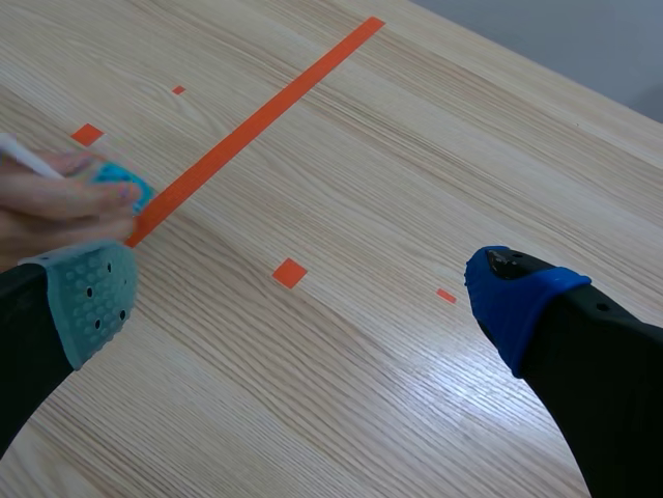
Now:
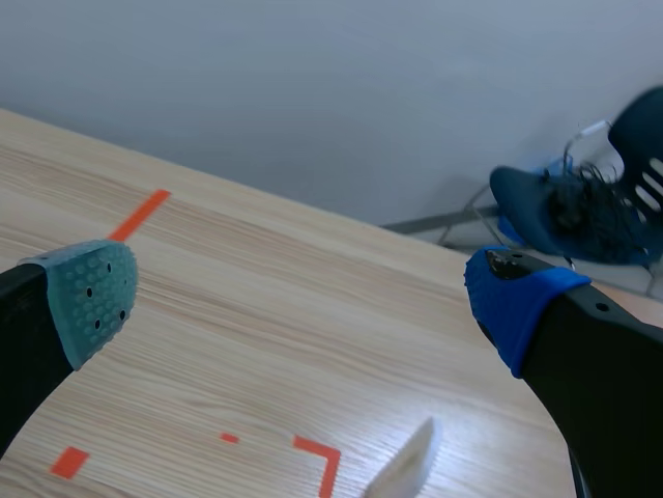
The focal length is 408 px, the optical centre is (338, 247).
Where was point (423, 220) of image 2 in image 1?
hidden
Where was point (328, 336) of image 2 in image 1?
[560, 218]
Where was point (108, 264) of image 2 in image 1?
on the gripper
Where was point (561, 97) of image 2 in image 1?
out of view
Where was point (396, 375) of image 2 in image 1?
[638, 282]
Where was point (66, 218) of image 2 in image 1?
[279, 31]
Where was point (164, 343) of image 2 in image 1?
[379, 181]
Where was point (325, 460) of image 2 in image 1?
hidden
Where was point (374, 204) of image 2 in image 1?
hidden
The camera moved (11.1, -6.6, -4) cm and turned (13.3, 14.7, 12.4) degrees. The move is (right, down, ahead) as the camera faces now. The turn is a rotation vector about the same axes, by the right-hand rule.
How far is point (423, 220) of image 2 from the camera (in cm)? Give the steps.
In image 1: hidden, so can't triangulate
Depth ≈ 167.4 cm
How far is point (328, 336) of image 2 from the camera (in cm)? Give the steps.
In image 1: (560, 218)
Lens distortion: small
Without the rotation = (560, 218) rotated by (-13.3, -14.7, -12.4) degrees = (439, 279)
Parallax in x = 439 - 328 = 111 px
Pixels from centre = 439 - 338 = 101 px
Depth = (focal length · move right - pixels from centre · move ahead) / parallax = (408 · 11.1 - 101 · (-4)) / 111 = (4528.8 - (-404)) / 111 = 4932.8 / 111 = 44.4 cm
